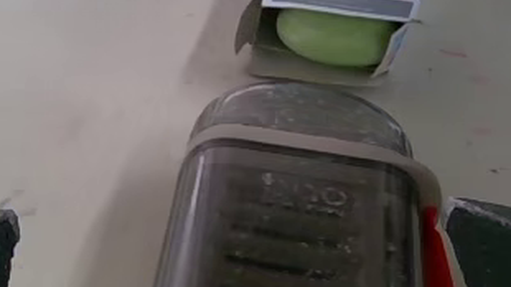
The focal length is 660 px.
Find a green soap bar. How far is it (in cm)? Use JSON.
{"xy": [340, 40], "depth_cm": 25.3}
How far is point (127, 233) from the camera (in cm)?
20.1
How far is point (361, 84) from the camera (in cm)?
26.1
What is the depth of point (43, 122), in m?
0.24
